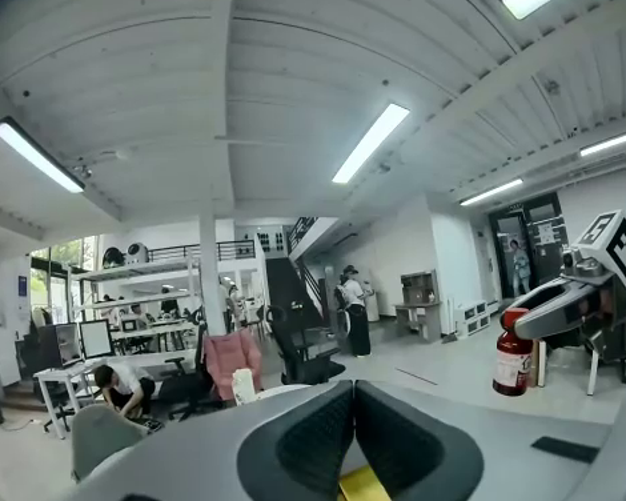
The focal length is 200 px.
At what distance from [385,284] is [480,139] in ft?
11.366

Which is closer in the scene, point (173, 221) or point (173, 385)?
point (173, 385)

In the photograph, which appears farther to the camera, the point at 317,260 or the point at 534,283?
the point at 317,260

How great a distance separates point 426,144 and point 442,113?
0.443 meters

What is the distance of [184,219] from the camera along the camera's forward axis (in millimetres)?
3125

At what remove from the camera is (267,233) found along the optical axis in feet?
24.870

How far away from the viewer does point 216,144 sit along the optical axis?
6.255 feet

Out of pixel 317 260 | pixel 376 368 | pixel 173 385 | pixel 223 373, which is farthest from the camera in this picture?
pixel 317 260

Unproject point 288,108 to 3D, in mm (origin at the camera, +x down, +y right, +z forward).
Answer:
(-1323, -264, 1746)

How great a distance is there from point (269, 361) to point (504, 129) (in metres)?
5.074

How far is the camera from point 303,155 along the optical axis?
2.445 m

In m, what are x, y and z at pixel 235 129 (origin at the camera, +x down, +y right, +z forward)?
(-1.221, -0.808, 1.922)

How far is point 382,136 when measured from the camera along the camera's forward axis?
161.6 centimetres

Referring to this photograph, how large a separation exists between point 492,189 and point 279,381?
4449mm

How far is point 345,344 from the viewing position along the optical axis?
369.8 cm

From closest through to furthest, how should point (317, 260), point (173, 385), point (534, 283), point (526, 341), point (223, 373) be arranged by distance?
point (526, 341) < point (173, 385) < point (223, 373) < point (534, 283) < point (317, 260)

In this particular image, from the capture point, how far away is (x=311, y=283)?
5995 millimetres

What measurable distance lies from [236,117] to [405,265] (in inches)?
146.54

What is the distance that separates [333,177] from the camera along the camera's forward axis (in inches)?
90.36

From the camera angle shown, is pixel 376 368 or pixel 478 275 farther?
pixel 478 275

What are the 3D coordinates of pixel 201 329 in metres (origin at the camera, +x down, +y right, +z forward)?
(0.823, -1.244, 2.020)

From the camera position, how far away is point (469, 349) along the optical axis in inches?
86.48

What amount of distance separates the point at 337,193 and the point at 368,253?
2.092 meters
